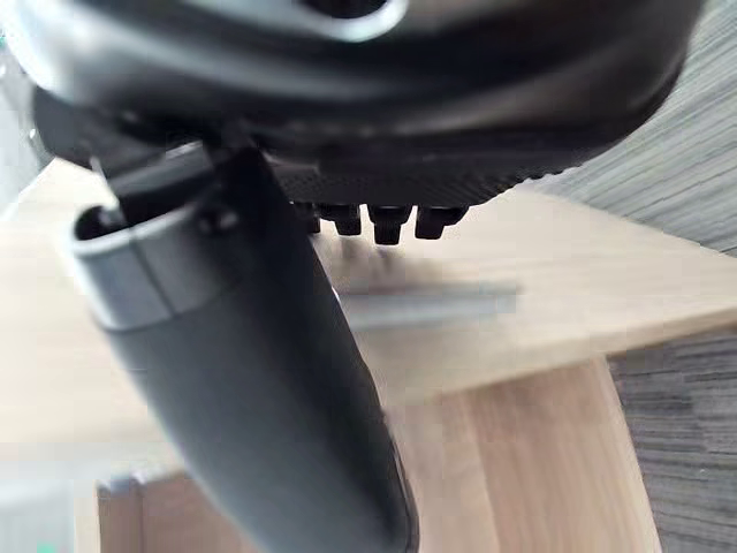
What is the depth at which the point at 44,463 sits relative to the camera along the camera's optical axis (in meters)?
0.073

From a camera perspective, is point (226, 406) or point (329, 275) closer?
point (226, 406)

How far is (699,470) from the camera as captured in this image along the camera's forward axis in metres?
0.588

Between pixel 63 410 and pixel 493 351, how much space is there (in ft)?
0.351

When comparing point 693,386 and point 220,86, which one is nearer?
point 220,86

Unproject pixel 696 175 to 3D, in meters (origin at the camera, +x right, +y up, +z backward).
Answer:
(0.524, 0.169, -0.566)

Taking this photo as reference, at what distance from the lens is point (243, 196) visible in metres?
0.050

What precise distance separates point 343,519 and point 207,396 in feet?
0.125

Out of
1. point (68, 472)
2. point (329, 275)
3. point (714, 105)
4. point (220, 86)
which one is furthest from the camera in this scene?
point (714, 105)

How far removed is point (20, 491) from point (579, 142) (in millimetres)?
133

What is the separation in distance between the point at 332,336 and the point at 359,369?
0.012 m

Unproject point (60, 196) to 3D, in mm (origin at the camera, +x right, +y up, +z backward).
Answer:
(-153, 40, -168)

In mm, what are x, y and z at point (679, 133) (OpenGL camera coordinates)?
(510, 244, -580)

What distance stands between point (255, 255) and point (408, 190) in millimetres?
38

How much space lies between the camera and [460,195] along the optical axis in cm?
7.9

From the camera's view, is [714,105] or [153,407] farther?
[714,105]

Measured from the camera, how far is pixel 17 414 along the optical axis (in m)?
0.074

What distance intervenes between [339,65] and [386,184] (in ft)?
0.094

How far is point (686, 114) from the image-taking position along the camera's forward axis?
570 mm

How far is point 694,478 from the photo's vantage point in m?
0.594

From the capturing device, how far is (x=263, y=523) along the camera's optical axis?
6.7cm

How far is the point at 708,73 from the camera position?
52.8 centimetres

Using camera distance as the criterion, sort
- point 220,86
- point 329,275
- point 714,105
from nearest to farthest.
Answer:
1. point 220,86
2. point 329,275
3. point 714,105
